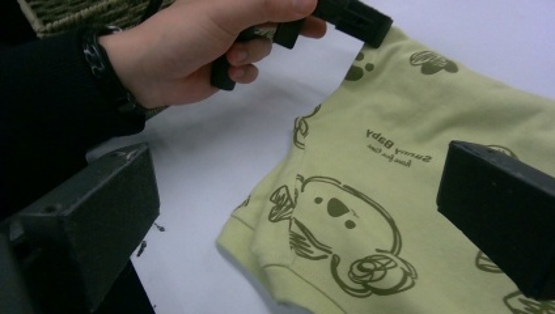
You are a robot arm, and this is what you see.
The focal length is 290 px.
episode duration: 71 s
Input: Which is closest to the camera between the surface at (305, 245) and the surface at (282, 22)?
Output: The surface at (305, 245).
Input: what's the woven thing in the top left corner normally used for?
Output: It looks like a basket, which is used for holding or carrying things.
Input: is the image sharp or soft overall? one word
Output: Soft
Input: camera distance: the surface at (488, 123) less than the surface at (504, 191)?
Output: Nope.
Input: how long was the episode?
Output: 71 seconds
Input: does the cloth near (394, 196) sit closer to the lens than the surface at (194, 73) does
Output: Yep.
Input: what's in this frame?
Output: A hand holding a black device next to a yellow-green printed garment on a white surface, with two black gripper jaws at the sides.
